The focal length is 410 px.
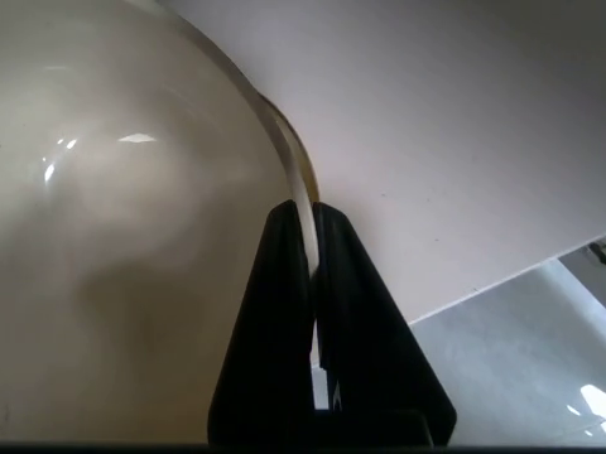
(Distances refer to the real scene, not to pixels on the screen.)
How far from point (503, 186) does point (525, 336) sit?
398mm

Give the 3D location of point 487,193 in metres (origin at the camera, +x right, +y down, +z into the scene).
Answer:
(0.103, -0.019, 0.238)

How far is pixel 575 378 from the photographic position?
538mm

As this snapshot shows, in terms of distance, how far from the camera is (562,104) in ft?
0.750

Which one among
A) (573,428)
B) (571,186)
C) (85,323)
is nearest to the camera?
(85,323)

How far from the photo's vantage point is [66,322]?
0.167m

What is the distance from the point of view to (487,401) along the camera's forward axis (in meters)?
0.558

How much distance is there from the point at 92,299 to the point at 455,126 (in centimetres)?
20.9

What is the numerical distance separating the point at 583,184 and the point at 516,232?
42 mm

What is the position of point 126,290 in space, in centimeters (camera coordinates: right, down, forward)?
(-7.7, 2.8, 17.6)

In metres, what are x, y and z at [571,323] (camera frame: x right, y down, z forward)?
(0.338, 0.122, 0.542)

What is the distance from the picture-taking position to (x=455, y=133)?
0.239 meters

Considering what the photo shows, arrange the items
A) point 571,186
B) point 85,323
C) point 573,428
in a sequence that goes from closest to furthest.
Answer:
point 85,323, point 571,186, point 573,428

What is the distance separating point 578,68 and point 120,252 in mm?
254

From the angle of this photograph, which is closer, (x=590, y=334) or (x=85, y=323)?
(x=85, y=323)

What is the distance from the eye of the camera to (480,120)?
0.773 feet

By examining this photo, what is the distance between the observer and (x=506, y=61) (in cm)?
23.5

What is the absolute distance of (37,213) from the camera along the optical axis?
0.559 feet

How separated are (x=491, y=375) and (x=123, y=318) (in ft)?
1.732

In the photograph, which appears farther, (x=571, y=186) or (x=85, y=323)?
(x=571, y=186)

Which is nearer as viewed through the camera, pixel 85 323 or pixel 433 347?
pixel 85 323

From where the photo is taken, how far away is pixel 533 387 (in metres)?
0.548

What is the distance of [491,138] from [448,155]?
0.024 metres
